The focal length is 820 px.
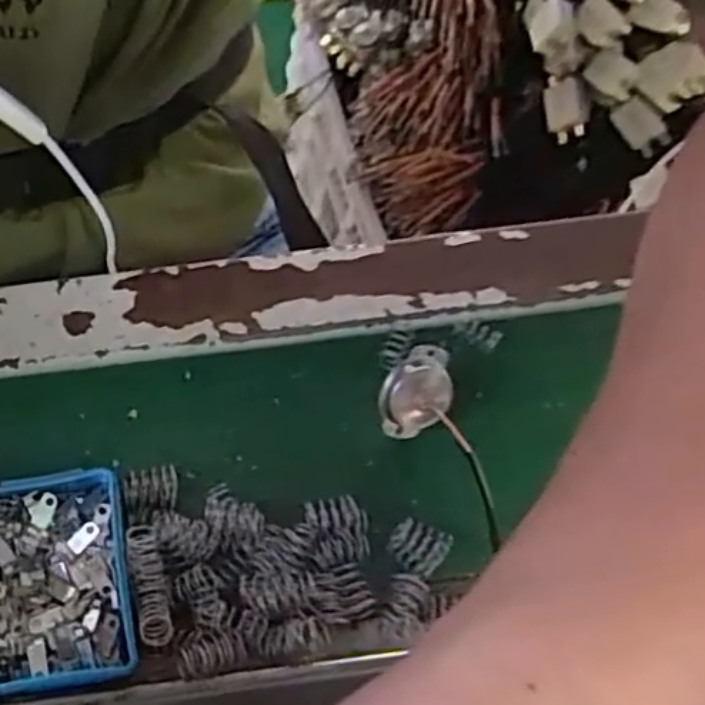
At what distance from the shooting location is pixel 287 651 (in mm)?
261

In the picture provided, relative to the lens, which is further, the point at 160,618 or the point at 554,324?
the point at 554,324

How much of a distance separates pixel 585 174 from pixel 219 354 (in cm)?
59.4

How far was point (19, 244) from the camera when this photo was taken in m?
0.324

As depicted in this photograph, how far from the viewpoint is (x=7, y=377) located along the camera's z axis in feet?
0.982

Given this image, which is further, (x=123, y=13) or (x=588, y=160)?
(x=588, y=160)

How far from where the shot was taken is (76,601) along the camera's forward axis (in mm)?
262

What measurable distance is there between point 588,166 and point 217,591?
0.669 metres

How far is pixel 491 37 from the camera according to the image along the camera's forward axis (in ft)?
2.374

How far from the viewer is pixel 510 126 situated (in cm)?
76.8

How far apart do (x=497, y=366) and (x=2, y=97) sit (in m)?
0.214

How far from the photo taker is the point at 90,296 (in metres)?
0.322

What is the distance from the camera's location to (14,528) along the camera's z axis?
0.267 m

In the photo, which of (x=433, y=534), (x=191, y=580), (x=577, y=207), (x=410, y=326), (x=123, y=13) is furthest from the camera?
(x=577, y=207)

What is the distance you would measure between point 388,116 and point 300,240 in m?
0.394

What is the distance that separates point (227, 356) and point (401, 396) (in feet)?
0.226

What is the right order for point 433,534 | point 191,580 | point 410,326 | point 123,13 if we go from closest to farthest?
point 123,13
point 191,580
point 433,534
point 410,326

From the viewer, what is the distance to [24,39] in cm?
24.0

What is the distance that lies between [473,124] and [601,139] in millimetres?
132

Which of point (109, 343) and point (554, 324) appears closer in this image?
point (109, 343)

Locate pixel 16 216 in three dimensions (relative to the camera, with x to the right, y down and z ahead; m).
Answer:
(-0.137, -0.056, 0.321)

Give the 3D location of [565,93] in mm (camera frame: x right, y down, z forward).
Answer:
(161, -204, 755)

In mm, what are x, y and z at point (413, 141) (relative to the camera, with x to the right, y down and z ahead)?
(44, -178, 771)
